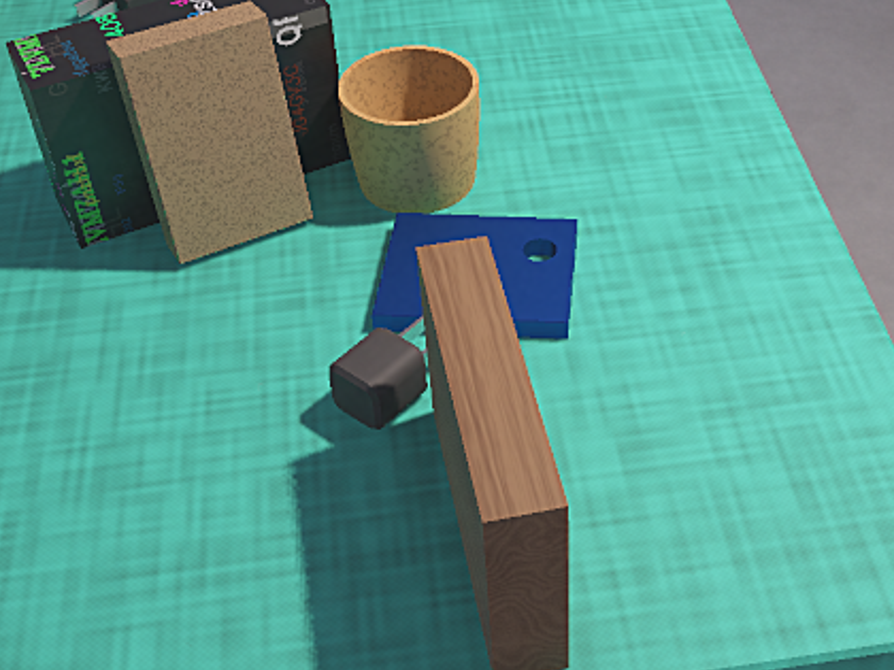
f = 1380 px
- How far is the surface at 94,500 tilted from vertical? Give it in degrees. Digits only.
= 90
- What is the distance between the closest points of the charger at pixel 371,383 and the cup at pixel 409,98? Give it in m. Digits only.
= 0.077
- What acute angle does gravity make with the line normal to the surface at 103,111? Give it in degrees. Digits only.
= 90
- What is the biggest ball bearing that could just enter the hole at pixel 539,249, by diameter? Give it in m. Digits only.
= 0.014
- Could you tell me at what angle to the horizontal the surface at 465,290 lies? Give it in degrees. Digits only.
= 0
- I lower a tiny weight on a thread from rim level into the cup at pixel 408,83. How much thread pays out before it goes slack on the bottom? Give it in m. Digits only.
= 0.041
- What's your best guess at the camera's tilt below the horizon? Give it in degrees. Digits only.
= 44
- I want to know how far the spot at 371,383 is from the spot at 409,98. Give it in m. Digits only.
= 0.174
